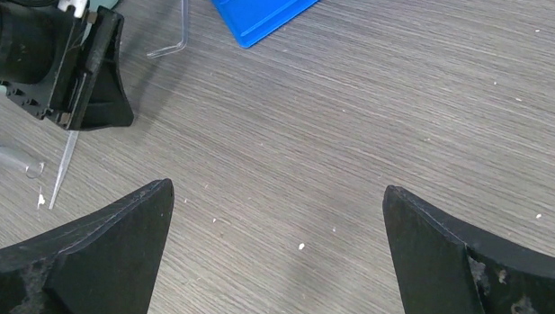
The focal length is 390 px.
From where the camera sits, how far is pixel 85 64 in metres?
0.300

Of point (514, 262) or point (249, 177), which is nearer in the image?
point (514, 262)

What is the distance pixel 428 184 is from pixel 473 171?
0.035m

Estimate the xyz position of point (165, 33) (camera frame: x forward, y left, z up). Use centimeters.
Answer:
(42.3, 12.2, 13.5)

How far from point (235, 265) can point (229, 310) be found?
0.035 m

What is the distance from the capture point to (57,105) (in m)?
0.295

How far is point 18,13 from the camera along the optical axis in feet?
0.851

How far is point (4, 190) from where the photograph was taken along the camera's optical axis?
16.46 inches

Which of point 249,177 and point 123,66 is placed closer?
point 249,177

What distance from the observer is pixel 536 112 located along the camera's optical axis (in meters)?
0.293

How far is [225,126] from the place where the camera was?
0.366 m

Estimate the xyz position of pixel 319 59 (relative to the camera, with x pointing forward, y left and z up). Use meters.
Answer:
(0.360, -0.039, 0.090)

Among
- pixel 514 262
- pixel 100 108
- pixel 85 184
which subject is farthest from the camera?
pixel 85 184

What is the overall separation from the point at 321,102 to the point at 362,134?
48 millimetres

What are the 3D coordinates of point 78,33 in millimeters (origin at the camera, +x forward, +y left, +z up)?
(282, 145, 90)

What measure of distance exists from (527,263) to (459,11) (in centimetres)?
32.1

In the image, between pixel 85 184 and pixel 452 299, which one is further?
pixel 85 184

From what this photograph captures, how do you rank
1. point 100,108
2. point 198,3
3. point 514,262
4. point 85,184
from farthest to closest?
point 198,3 > point 85,184 > point 100,108 > point 514,262

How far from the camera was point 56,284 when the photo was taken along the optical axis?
76mm

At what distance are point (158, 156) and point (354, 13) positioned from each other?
232mm

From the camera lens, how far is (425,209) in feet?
0.372

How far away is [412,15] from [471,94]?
92mm

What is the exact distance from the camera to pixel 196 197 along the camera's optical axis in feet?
1.154
